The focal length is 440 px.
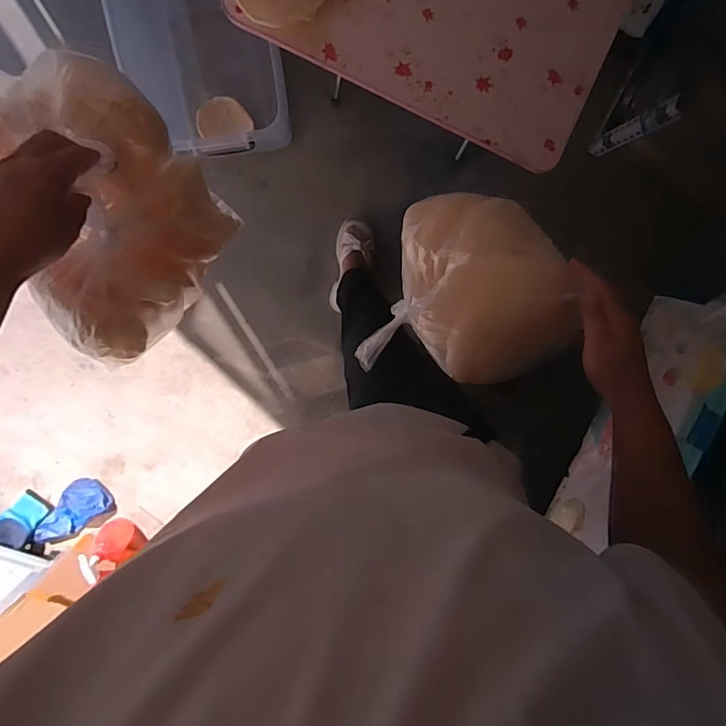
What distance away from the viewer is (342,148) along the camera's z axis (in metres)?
1.14

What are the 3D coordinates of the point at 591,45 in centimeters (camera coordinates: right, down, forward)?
(37.6, -52.5, 64.6)

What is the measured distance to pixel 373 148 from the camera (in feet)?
3.72

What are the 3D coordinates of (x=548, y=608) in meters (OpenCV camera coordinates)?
(0.092, 0.119, 0.219)

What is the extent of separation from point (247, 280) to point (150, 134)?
0.76 metres

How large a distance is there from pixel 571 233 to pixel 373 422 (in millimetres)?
1208

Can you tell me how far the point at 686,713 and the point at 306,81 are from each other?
1.27m

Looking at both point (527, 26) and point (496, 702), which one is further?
point (527, 26)

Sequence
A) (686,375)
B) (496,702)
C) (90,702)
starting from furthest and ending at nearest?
(686,375), (90,702), (496,702)

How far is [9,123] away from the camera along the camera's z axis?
0.45 metres

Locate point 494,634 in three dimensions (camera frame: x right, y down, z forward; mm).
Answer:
(61, 123, 208)

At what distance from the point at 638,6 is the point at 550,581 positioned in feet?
4.58

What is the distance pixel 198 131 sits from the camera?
43.20 inches

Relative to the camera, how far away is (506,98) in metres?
0.68

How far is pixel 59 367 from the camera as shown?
132.3cm

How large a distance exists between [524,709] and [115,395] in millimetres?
1393

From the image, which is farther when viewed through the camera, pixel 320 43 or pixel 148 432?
pixel 148 432

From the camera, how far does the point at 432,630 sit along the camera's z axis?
0.21 meters

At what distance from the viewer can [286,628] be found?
0.725 feet

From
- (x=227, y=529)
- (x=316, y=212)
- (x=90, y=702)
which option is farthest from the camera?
(x=316, y=212)

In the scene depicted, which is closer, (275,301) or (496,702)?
(496,702)

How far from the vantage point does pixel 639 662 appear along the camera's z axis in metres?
0.20

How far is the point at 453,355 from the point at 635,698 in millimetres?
322
